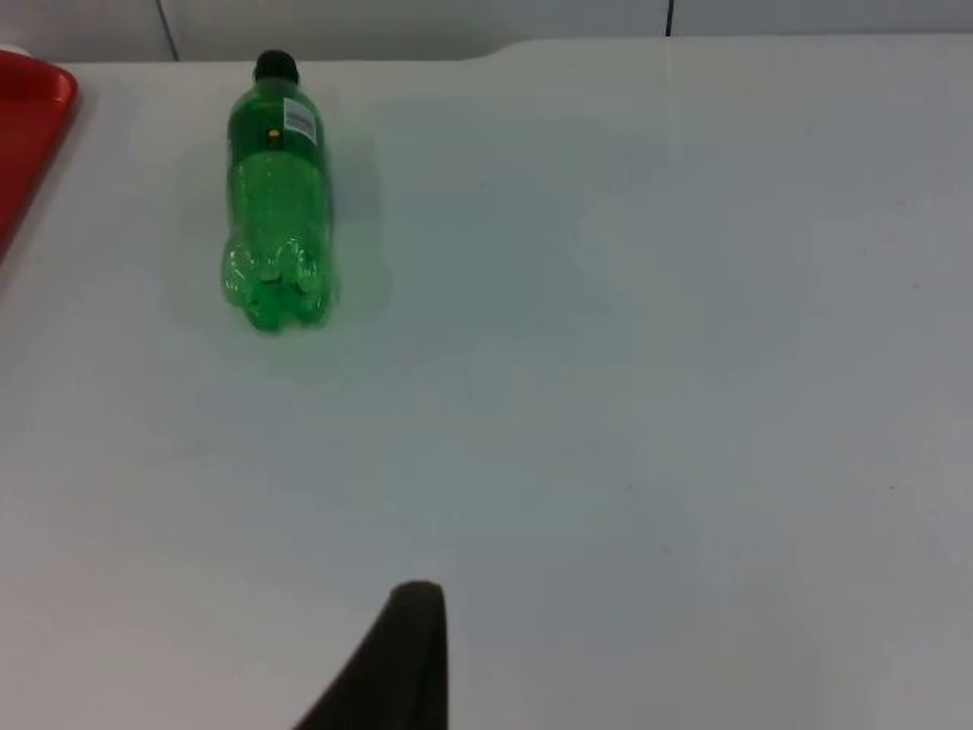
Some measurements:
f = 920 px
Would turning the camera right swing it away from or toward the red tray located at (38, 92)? away from
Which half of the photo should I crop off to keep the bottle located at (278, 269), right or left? right
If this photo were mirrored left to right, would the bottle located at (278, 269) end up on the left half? no
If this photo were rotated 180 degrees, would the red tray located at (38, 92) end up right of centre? yes
